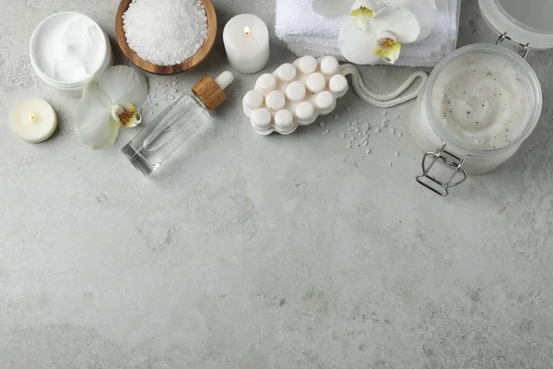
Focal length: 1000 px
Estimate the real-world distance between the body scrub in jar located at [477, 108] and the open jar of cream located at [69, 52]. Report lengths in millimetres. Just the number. 323
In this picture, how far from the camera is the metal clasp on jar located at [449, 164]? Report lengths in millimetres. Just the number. 794
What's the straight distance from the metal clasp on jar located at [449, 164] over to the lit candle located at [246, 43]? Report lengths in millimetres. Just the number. 187
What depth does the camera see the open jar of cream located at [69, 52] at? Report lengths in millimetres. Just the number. 795
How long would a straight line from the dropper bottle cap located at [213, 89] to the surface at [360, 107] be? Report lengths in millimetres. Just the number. 122
